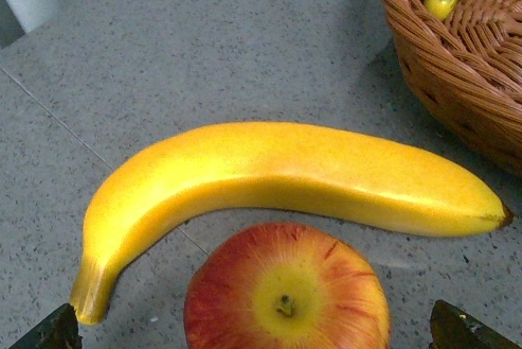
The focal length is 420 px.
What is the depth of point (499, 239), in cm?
19.5
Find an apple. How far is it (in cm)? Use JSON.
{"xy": [288, 321], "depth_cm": 12.5}
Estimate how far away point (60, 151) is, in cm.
25.9
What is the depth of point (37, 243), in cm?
22.8
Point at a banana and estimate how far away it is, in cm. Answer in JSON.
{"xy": [326, 171], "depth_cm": 18.4}
